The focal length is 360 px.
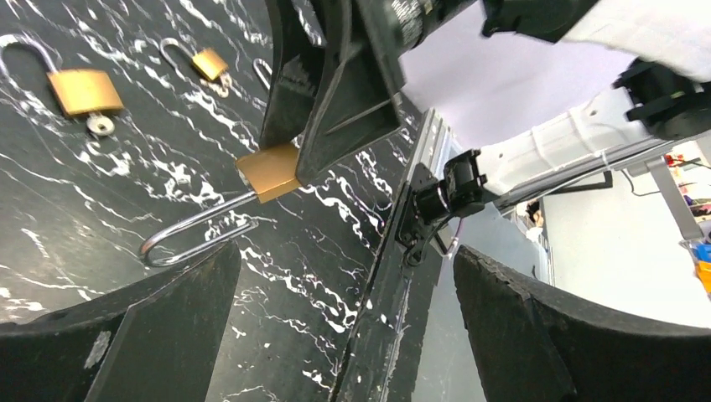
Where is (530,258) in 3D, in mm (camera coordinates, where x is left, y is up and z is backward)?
(-464, -138, -922)

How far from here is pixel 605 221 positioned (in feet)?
8.78

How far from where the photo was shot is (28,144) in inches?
11.72

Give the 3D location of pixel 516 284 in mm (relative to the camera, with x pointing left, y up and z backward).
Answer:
(-45, -22, -97)

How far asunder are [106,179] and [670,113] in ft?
1.85

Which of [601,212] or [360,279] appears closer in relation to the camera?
[360,279]

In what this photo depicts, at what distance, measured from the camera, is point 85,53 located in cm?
35.6

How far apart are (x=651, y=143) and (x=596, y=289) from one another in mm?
2200

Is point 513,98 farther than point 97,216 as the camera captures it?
Yes

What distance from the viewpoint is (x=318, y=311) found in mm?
434

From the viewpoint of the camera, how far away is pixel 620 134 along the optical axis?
16.40 inches

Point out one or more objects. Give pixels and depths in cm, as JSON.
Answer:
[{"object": "washer", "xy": [101, 124], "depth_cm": 33.4}, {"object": "padlock", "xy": [268, 172], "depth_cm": 24.9}]

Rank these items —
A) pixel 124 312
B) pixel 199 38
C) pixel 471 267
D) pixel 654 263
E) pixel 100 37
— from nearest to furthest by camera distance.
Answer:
pixel 124 312
pixel 471 267
pixel 100 37
pixel 199 38
pixel 654 263

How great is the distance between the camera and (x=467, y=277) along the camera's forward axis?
0.13 m

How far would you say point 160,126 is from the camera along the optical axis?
0.38 m

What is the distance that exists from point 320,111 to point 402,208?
0.41 m

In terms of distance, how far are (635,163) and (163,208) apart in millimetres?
847

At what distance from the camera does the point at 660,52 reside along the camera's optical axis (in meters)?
0.32
